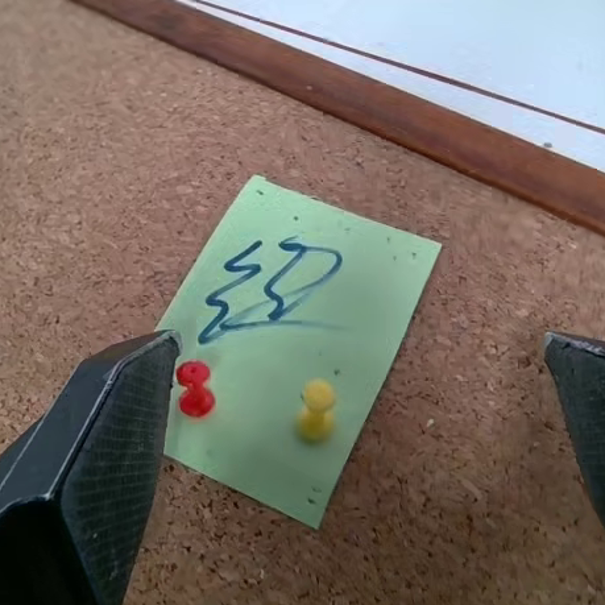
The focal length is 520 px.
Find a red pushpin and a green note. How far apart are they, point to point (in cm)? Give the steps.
Red pushpin: pixel (197, 401), depth ≈ 11.0 cm
Green note: pixel (302, 289), depth ≈ 12.5 cm
Gap in the image plane ≈ 3.4 cm
Depth gap = 12.5 - 11.0 = 1.5 cm
Distance = √(gap in the image plane² + depth gap²) = √(3.4² + 1.5²) = 3.7 cm
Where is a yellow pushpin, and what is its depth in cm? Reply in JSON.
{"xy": [316, 415], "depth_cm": 10.9}
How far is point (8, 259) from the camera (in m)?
0.13
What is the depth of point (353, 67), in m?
0.17
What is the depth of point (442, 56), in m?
0.17
